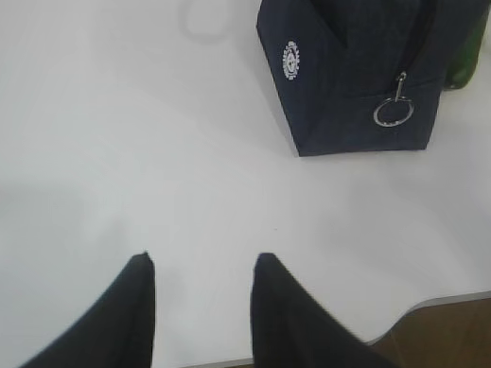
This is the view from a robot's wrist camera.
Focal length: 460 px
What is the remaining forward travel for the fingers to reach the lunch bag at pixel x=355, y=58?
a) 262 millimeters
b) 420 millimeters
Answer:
a) 262 millimeters
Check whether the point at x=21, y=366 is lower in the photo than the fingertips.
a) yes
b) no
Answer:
a) yes
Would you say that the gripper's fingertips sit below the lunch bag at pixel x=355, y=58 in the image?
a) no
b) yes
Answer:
b) yes
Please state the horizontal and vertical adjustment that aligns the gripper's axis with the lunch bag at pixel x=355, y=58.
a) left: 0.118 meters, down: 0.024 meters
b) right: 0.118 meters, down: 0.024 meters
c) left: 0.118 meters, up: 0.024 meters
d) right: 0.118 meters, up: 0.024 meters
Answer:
d) right: 0.118 meters, up: 0.024 meters
